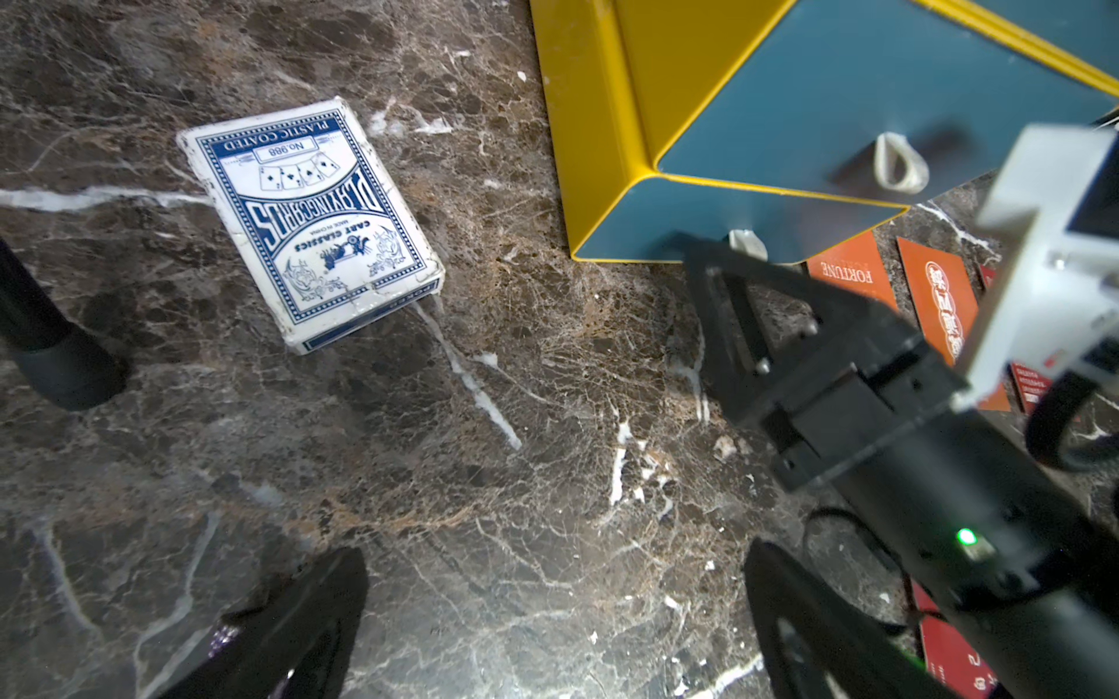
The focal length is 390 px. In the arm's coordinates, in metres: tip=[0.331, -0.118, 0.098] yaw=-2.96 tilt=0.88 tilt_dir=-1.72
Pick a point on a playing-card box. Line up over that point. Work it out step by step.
Playing-card box: pixel (309, 223)
Going straight down, the gripper lands at: (479, 529)
Error right in the picture: about -0.080 m
Error up in the picture: about 0.111 m
Picture right, in the arm's axes = (cos(yaw), sin(yaw)) = (cos(-2.96), sin(-2.96)) = (-0.984, -0.181)
Picture up, in the arm's axes = (-sin(yaw), cos(yaw)) = (0.181, -0.984)
Move = error right * picture right + error up * picture up = -0.080 * (-0.984, -0.181) + 0.111 * (0.181, -0.984) = (0.099, -0.095) m
Target = tip + move = (0.331, -0.118) + (0.099, -0.095) = (0.430, -0.213) m
Length of the move = sqrt(0.099^2 + (-0.095)^2) = 0.137 m
Already lined up (within 0.02 m)? 0.137 >= 0.02, so no
